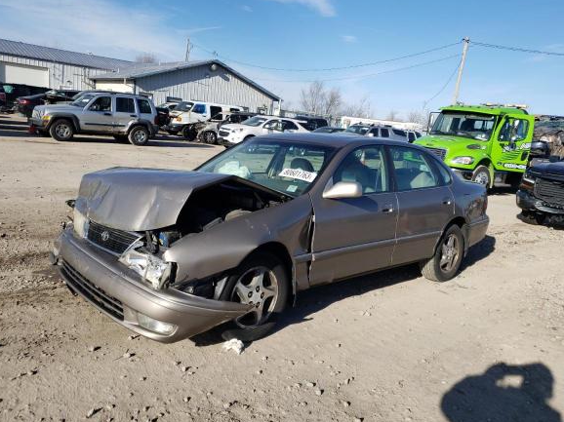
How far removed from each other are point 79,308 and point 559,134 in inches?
677

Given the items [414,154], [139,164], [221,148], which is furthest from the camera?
[221,148]

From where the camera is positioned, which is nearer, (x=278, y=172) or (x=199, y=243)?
(x=199, y=243)

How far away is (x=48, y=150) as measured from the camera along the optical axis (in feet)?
44.7

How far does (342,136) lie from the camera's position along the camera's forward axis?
4.77 meters

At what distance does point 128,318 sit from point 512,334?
334 centimetres

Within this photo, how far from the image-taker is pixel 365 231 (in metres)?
4.24

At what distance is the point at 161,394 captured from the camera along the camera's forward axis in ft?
9.32

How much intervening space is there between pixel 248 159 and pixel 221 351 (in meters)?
2.04

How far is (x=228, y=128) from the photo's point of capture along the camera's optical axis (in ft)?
69.4

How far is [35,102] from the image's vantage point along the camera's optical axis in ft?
81.2

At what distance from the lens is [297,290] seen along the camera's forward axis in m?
3.77

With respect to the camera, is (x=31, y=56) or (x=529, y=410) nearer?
(x=529, y=410)

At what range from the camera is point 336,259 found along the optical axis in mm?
4040

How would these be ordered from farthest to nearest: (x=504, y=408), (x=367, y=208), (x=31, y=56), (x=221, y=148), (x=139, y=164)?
(x=31, y=56) > (x=221, y=148) > (x=139, y=164) > (x=367, y=208) > (x=504, y=408)

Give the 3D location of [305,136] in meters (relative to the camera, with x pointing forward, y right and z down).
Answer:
(4.77, 0.25, -0.77)

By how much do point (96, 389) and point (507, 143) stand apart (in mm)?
12388

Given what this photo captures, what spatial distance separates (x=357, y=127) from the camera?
22.3 meters

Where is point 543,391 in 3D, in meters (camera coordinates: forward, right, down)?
(3.34, 1.90, 1.31)

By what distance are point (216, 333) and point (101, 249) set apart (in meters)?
1.09

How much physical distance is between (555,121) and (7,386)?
62.8 feet

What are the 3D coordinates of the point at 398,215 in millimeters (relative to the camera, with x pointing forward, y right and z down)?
(4574, 1160, 48)

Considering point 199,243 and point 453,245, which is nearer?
point 199,243
